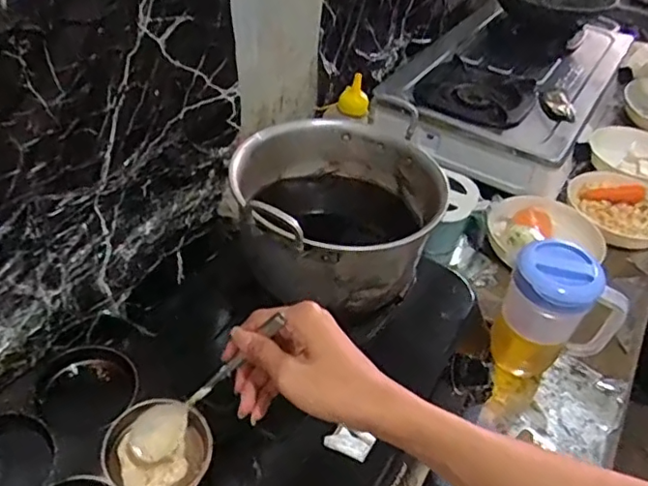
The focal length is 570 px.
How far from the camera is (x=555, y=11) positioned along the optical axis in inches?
46.62

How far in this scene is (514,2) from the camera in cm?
123.4

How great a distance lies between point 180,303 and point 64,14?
15.99 inches

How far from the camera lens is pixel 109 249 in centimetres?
62.6

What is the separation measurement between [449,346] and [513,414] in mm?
116

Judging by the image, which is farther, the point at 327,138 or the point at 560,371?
the point at 560,371

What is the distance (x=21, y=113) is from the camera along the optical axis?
48.4 cm

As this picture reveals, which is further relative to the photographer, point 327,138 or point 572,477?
point 327,138

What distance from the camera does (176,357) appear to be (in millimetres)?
769

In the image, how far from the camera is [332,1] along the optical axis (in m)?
0.862

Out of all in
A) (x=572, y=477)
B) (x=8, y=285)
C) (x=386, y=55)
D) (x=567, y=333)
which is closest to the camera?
(x=572, y=477)

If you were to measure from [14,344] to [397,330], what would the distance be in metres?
0.450

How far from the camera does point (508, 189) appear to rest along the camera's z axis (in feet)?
3.306

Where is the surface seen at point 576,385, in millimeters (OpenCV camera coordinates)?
(339, 191, 769)

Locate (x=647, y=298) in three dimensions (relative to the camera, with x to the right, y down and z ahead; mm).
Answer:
(505, 87, 896)

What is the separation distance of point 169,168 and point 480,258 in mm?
524

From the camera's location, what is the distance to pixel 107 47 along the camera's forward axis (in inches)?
20.95

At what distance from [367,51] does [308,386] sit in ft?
2.596

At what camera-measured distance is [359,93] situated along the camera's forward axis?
82.1 cm

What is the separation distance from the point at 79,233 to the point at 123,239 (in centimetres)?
5.6

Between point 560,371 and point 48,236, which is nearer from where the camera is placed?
point 48,236

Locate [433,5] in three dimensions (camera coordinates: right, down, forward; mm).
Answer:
(228, -492, 1190)

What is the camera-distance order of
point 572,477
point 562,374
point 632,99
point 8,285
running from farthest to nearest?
point 632,99 > point 562,374 > point 8,285 > point 572,477
